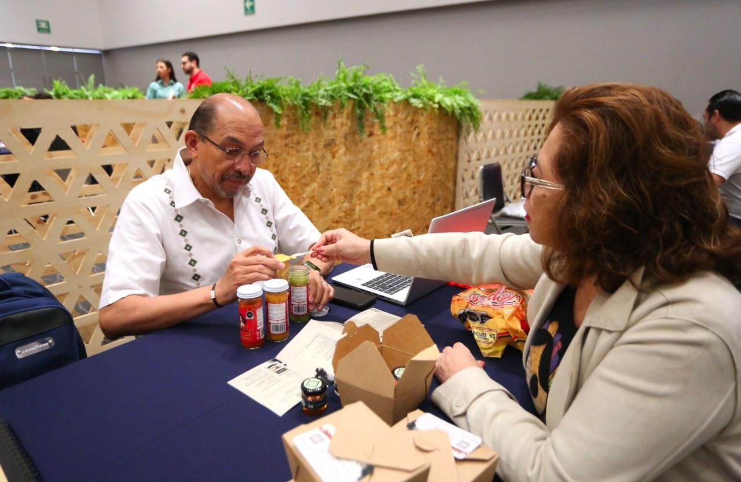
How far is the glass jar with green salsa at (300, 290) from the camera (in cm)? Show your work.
Endpoints: (299, 265), (300, 323)
True size ≈ 19.2 cm
Size in the image = √((300 - 299)² + (323 - 265)²) = 58 px
Focal length ≈ 440 px
Depth = focal length · true size / size in the image = 440 · 19.2 / 58 = 145.7 cm
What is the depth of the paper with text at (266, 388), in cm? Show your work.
Endpoints: (247, 371), (298, 403)
True size ≈ 15.6 cm
Size in the image = √((298 - 247)² + (403 - 371)²) = 60 px
Depth = focal length · true size / size in the image = 440 · 15.6 / 60 = 114.4 cm
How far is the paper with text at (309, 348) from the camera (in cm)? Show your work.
Endpoints: (276, 358), (343, 326)
True size ≈ 21.8 cm
Size in the image = √((343 - 276)² + (358 - 326)²) = 74 px
Depth = focal length · true size / size in the image = 440 · 21.8 / 74 = 129.6 cm
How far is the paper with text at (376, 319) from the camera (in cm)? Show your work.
Endpoints: (345, 324), (401, 317)
True size ≈ 19.4 cm
Size in the image = √((401 - 345)² + (324 - 317)²) = 56 px
Depth = focal length · true size / size in the image = 440 · 19.4 / 56 = 152.4 cm
